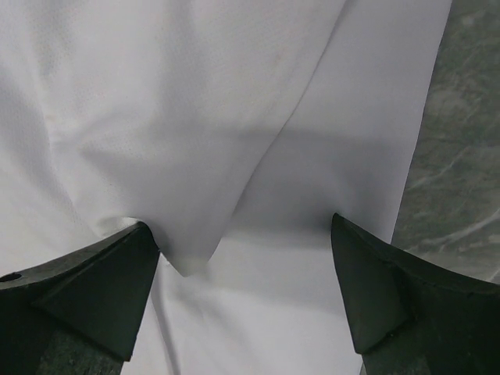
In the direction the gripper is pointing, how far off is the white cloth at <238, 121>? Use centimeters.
2.2 centimeters
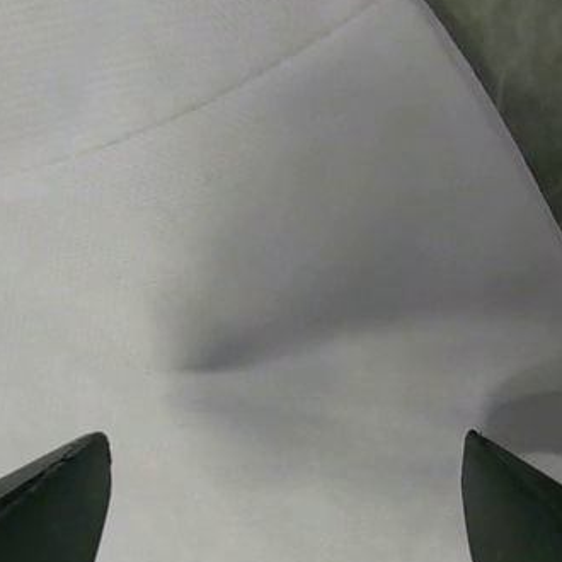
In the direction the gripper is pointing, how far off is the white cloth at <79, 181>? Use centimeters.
4.2 centimeters
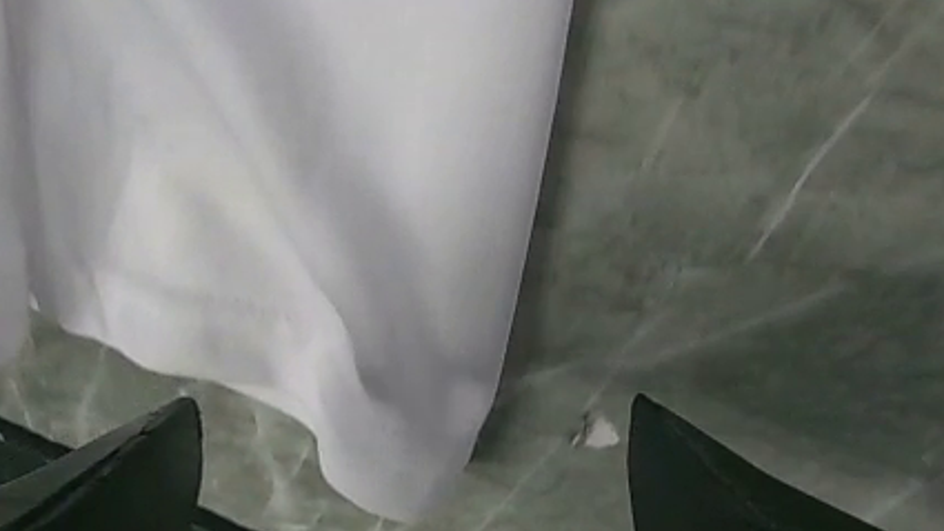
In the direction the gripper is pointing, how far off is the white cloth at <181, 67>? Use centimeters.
6.8 centimeters
